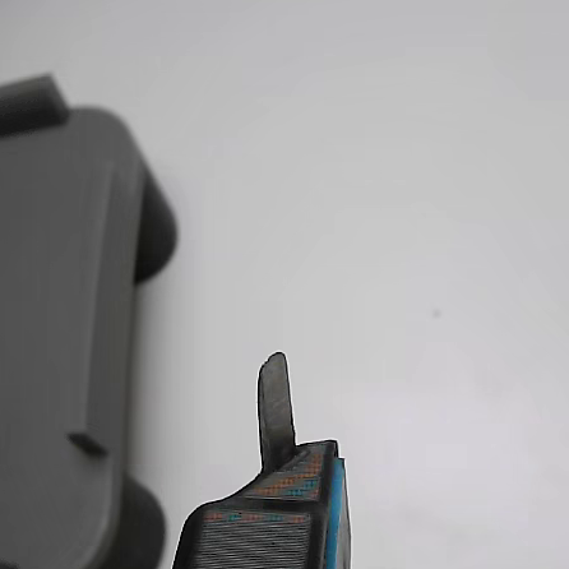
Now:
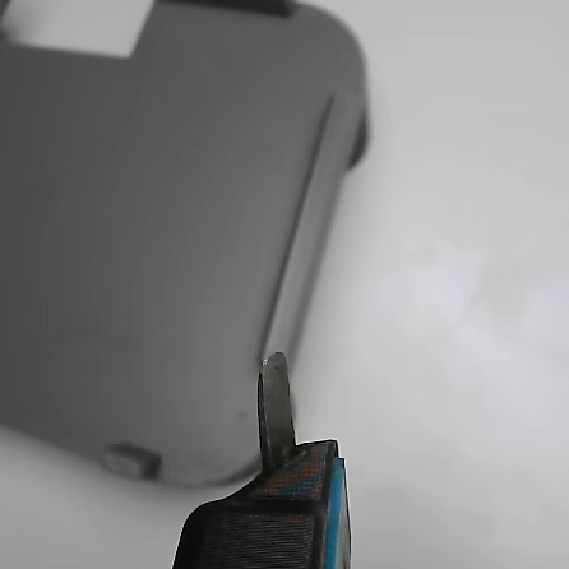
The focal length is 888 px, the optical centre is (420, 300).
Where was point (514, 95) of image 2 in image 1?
[293, 159]
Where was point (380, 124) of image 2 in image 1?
[176, 231]
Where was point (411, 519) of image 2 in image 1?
out of view
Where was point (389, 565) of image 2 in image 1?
out of view
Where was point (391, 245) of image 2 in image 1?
[212, 335]
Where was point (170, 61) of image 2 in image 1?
out of view
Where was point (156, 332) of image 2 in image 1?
out of view
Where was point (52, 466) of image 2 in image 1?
out of view
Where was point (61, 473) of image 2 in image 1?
out of view
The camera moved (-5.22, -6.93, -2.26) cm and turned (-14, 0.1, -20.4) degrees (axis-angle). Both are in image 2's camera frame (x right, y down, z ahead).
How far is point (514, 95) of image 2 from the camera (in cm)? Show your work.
In image 1: (293, 159)
Lens distortion: too large to triangulate
Depth ≈ 34.5 cm
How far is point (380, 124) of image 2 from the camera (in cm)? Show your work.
In image 1: (176, 231)
Lens distortion: too large to triangulate
Depth ≈ 33.9 cm
